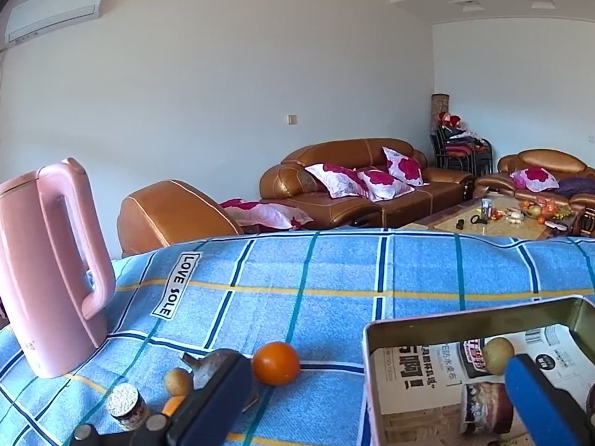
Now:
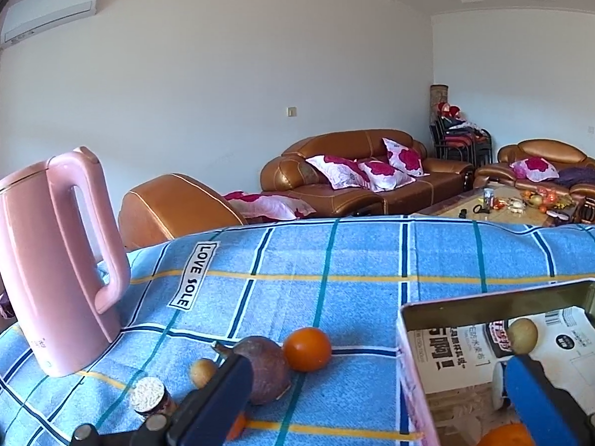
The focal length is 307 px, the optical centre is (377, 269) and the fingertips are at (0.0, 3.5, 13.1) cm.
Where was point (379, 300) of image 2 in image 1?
[353, 315]
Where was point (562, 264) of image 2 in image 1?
[548, 280]
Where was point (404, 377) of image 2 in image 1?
[369, 395]
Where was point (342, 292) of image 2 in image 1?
[317, 306]
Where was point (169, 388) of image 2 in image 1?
[144, 395]
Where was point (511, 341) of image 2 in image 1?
[486, 361]
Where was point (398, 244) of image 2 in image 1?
[376, 258]
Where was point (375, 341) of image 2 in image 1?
[345, 357]
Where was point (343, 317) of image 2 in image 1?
[316, 331]
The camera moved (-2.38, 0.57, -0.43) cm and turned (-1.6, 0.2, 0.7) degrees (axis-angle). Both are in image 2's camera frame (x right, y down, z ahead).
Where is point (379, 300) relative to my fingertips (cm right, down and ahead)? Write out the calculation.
Same point in image 1: (353, 315)
Lens distortion: small
Without the rotation = (353, 315) rotated by (1.6, -0.2, -0.7) degrees = (353, 307)
Disparity in x = 353 − 379 = -26 px
Pixels from centre = 353 − 377 = -24 px
Depth = (focal length × move right − pixels from centre × move ahead) / disparity = (307 × (-2.38) − (-24) × (-0.43)) / (-26) = (-730.66 − 10.32) / (-26) = -740.98 / (-26) = 28.5 cm
Right of the camera = (x − centre x) × depth / focal length = (379 − 377) × 28.5 / 307 = 0.2 cm
Down from the camera = (y − centre y) × depth / focal length = (300 − 269) × 28.5 / 307 = 2.9 cm
Offset = (right, down, depth) − fingertips = (0.2, 2.9, 28.5) − (0.0, 3.5, 13.1) = (0.2, -0.6, 15.4) cm
Between the fingers? no
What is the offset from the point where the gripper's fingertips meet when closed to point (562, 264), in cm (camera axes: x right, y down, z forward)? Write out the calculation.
Same point in image 1: (548, 280)
Lens distortion: too large to triangulate
Depth by eye ≈ 28.4 cm
Right of the camera ≈ 19.7 cm
Down from the camera ≈ -0.5 cm
Offset = (right, down, depth) − fingertips = (19.7, -0.5, 28.4) − (0.0, 3.5, 13.1) = (19.7, -4.0, 15.3) cm
Between the fingers? no
